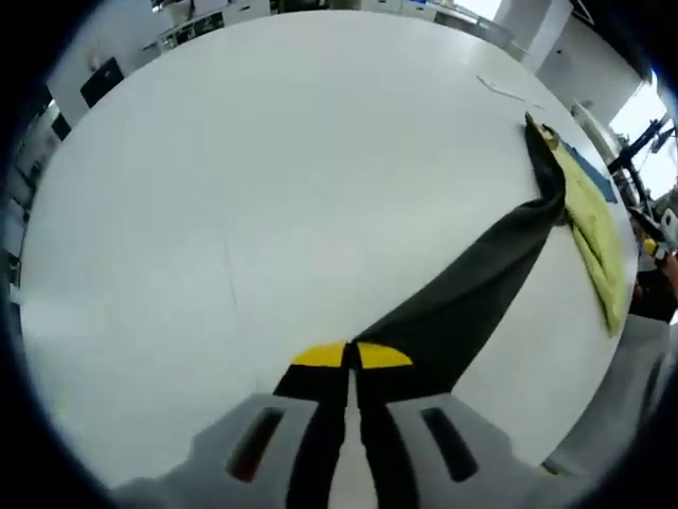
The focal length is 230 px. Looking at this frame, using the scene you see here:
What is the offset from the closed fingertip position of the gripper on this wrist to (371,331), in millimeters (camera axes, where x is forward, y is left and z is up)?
(5, -16, 0)

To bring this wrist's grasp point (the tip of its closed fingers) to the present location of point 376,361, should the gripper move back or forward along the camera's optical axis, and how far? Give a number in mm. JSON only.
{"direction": "back", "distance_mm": 32}

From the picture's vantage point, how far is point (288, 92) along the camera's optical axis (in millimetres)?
210

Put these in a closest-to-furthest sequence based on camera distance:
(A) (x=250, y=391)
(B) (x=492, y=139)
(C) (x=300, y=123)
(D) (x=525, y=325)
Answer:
(A) (x=250, y=391)
(D) (x=525, y=325)
(C) (x=300, y=123)
(B) (x=492, y=139)

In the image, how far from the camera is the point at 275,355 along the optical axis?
0.126m

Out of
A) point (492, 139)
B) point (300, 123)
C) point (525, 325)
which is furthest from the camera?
point (492, 139)

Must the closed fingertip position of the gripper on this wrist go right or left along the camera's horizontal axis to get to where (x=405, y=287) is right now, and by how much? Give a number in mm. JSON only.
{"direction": "right", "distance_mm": 41}

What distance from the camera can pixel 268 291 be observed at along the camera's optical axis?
13.9 cm

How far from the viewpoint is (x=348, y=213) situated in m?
0.162

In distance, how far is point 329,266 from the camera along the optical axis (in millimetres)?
148

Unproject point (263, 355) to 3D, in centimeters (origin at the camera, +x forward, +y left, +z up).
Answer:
(12.5, 5.5, -6.8)

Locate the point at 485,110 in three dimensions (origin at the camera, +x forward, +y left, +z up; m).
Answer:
(0.246, -0.210, 0.212)

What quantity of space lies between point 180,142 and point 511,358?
391 mm

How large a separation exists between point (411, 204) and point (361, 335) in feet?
0.348

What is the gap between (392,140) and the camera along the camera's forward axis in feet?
0.632

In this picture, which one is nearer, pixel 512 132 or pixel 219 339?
pixel 219 339

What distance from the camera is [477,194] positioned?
182 mm

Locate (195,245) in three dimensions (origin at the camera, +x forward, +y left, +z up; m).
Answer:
(0.143, 0.118, 0.003)

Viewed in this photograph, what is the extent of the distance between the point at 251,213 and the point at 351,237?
77 millimetres

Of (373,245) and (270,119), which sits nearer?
(373,245)

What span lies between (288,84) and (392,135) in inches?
6.05

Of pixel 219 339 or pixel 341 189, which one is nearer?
pixel 219 339

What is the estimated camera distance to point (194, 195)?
0.515 feet

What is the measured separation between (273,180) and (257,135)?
0.064 metres

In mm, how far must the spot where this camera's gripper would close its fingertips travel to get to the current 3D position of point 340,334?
11

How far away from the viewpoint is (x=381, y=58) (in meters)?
0.266
